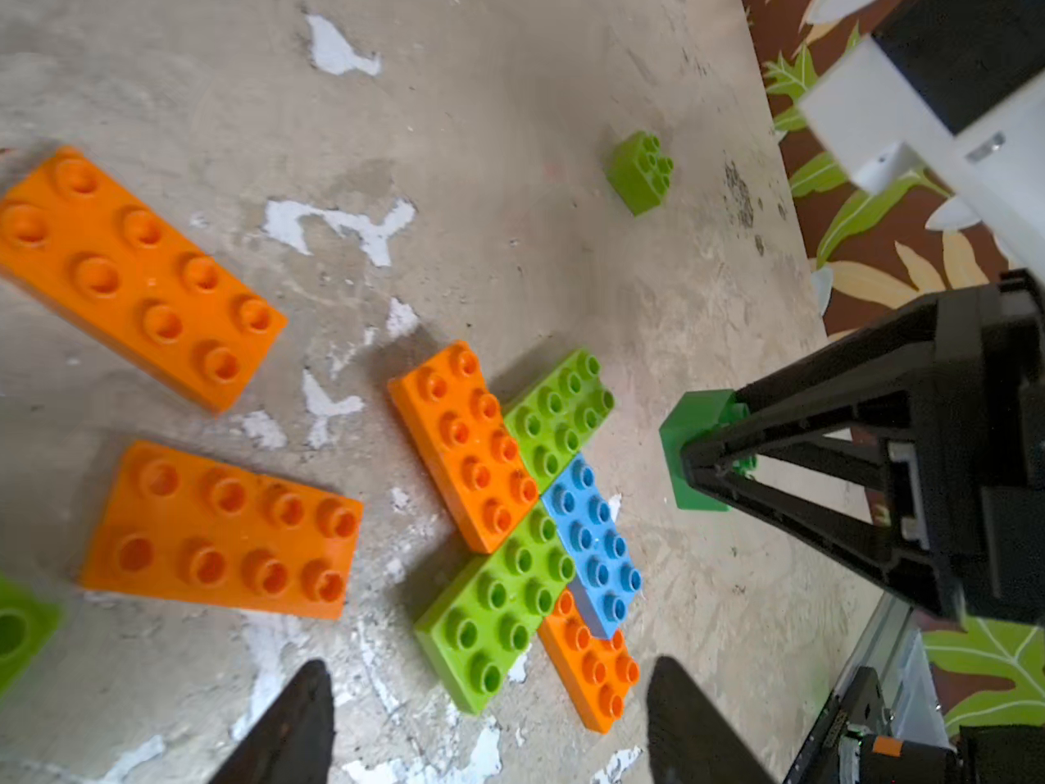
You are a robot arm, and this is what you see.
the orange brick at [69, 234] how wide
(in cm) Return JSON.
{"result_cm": 3.1}
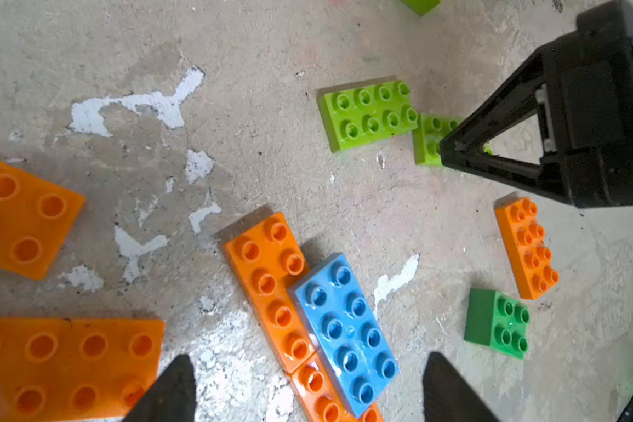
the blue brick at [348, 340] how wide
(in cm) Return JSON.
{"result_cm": 3.3}
